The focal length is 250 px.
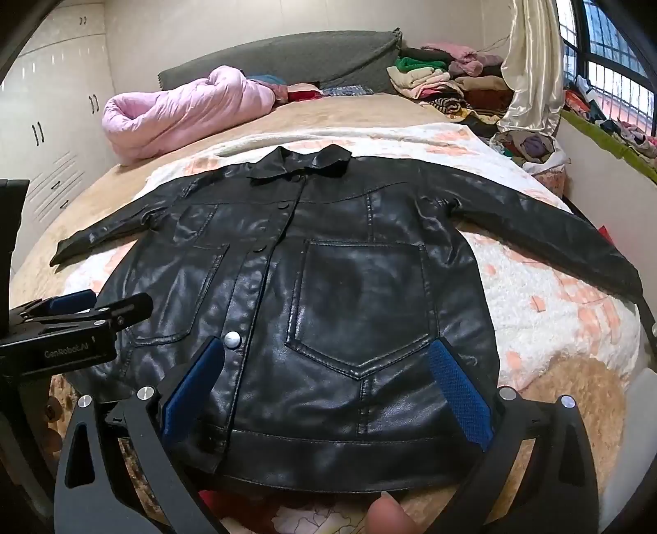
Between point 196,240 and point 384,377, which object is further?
point 196,240

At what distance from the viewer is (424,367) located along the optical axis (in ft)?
0.56

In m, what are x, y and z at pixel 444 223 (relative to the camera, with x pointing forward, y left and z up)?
(0.260, -0.132, 0.052)

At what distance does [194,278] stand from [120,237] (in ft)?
0.95

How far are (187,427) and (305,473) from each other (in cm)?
10.7

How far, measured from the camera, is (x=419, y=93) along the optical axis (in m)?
1.28

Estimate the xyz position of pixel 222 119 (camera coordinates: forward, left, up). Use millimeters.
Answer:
(935, 479, 687)

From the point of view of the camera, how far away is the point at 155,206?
0.39 m

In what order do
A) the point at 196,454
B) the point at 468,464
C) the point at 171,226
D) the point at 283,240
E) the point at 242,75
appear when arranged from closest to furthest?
the point at 468,464, the point at 196,454, the point at 283,240, the point at 171,226, the point at 242,75

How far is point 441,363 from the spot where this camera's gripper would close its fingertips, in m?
0.06

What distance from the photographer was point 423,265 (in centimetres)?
24.5

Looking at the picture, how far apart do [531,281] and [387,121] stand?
790 mm

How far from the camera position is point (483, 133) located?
1292 mm

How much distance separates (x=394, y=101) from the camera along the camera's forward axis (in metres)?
1.24

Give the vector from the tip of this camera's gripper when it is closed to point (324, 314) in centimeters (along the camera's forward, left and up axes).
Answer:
(8.9, 0.3, -0.2)

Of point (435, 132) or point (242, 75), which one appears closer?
point (435, 132)

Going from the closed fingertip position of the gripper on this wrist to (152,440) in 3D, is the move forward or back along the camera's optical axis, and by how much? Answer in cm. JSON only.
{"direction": "back", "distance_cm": 8.6}

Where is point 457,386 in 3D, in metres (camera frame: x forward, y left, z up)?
(0.081, -0.051, -0.045)

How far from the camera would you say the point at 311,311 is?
22.0cm

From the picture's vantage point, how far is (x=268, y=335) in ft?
0.68

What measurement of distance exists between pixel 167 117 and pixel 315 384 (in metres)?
1.18

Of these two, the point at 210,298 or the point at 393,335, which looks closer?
the point at 393,335

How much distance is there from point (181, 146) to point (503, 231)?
1205mm

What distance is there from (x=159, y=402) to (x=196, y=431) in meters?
0.13

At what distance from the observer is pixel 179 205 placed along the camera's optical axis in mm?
375

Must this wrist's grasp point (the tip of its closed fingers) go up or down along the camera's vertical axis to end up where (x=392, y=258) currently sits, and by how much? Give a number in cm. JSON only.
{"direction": "up", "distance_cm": 4.8}

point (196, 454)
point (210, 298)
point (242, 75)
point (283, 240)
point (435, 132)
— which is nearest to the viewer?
point (196, 454)
